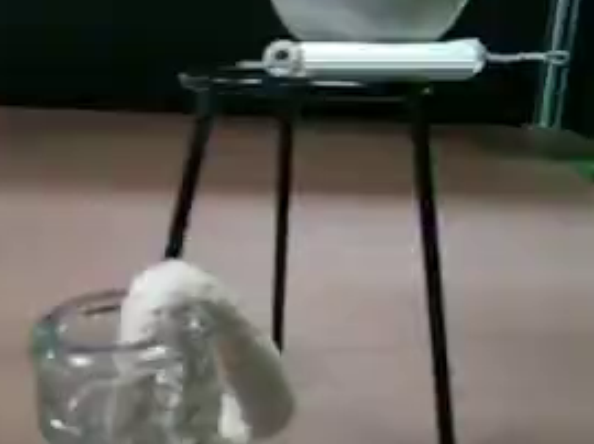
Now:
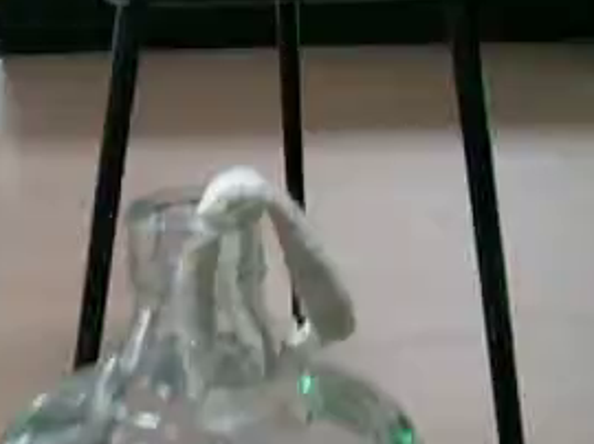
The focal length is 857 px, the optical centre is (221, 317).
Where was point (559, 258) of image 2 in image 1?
[463, 297]
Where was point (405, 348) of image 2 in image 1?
[353, 354]
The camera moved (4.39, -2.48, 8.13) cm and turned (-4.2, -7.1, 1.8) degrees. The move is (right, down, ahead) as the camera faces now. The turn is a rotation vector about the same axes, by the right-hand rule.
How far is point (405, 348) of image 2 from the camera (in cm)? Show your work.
In image 1: (353, 354)
Lens distortion: small
With the camera's turn undone = (353, 354) rotated by (4.2, 7.1, -1.8) degrees = (465, 285)
Shift in y = 285 - 348 = -63 px
Pixels from centre = 285 - 317 = -32 px
Depth = (focal length × move down - pixels from centre × move ahead) / shift = (857 × (-2.48) - (-32) × 8.13) / (-63) = (-2125.36 - (-260.16)) / (-63) = -1865.2 / (-63) = 29.6 cm
